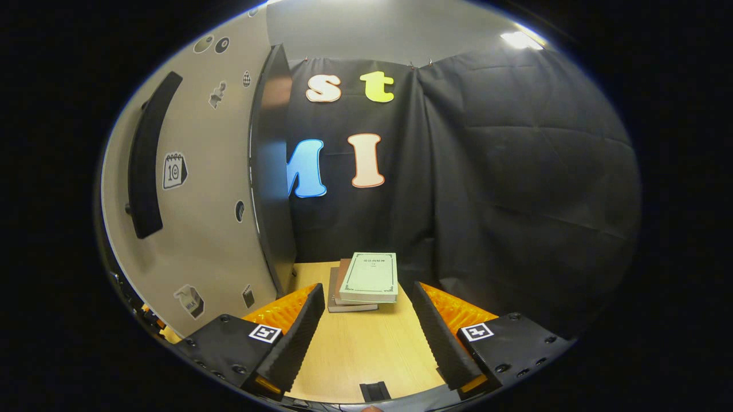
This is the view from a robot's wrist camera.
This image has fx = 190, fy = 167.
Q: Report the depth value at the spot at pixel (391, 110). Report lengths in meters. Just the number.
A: 0.822
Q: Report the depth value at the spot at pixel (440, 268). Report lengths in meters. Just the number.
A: 0.753
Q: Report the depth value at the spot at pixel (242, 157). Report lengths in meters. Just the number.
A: 0.277
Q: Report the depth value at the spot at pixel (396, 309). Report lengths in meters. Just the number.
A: 0.483
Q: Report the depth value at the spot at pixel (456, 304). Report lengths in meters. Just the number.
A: 0.096
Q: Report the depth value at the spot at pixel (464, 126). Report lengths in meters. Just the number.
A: 0.612
